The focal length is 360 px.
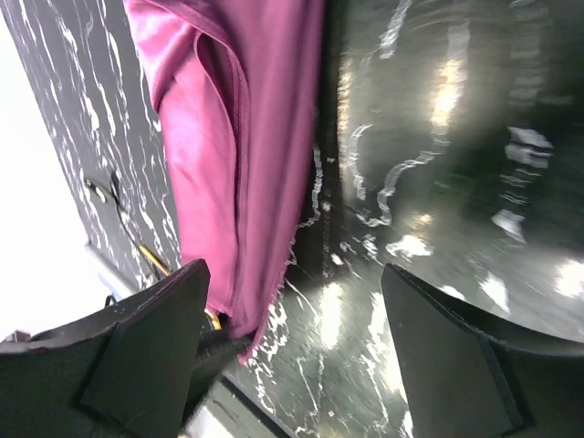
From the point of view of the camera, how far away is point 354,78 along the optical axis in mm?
166

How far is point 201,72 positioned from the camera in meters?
0.217

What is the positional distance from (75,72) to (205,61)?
29.6 centimetres

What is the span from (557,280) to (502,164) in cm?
5.1

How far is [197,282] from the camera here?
13.3cm

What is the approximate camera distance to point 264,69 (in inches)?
6.92

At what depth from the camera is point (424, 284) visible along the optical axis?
0.115 metres

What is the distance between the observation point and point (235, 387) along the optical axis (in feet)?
1.514

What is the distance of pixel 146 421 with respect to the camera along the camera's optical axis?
0.295 feet

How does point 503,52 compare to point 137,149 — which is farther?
point 137,149

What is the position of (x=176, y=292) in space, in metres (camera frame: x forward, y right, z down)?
(0.111, -0.037, 0.022)

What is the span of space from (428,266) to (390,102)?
0.271 ft

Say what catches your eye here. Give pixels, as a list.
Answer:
- napkin (247,119)

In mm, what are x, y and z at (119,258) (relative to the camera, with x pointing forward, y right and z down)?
(598, -297, 60)

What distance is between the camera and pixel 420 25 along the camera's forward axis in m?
0.137

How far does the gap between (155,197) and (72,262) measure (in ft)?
1.691

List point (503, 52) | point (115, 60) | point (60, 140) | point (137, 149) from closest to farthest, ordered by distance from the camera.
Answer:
point (503, 52) → point (115, 60) → point (137, 149) → point (60, 140)

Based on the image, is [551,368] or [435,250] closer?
[551,368]
